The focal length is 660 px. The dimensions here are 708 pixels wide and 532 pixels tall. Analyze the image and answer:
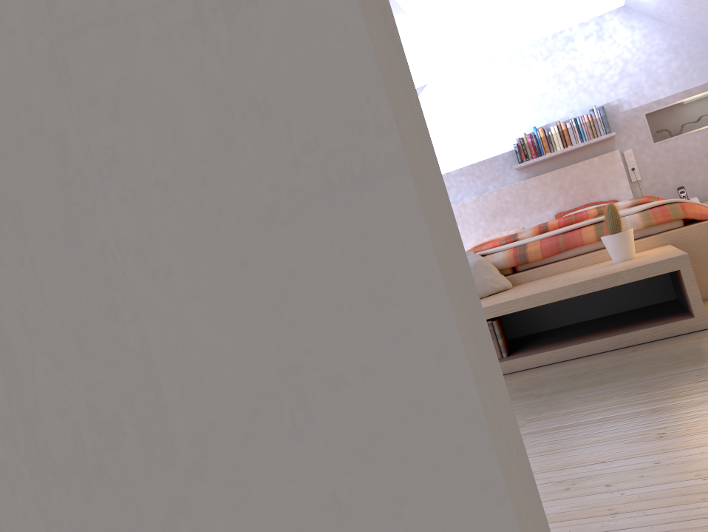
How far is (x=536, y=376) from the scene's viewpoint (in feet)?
8.61

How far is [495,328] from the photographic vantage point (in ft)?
9.53

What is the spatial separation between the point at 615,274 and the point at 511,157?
151 inches

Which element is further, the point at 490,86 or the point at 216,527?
the point at 490,86

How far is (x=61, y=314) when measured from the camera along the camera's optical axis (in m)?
1.12

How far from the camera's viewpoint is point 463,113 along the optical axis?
6.41m

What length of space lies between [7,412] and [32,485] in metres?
0.14

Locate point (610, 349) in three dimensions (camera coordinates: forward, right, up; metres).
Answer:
(2.68, 1.05, -0.34)

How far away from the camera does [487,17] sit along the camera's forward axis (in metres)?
5.62

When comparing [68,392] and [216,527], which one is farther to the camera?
[68,392]

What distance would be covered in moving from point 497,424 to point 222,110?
616 millimetres

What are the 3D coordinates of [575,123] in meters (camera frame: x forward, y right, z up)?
(5.89, 1.99, 1.27)

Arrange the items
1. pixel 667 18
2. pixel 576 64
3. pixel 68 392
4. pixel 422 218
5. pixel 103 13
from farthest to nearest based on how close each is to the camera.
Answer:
pixel 576 64
pixel 667 18
pixel 68 392
pixel 103 13
pixel 422 218

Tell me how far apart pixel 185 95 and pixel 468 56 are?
19.0 ft

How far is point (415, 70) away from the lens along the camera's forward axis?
653 centimetres

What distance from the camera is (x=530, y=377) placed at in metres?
2.64

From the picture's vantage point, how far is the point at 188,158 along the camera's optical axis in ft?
3.32

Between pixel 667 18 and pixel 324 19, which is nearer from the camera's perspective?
pixel 324 19

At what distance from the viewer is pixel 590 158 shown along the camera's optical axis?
5967 millimetres

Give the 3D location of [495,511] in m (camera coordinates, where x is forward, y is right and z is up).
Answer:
(0.90, 0.19, -0.34)

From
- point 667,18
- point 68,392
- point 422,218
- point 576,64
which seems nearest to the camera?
point 422,218

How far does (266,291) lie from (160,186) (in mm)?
244

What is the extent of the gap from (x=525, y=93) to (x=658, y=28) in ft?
4.01
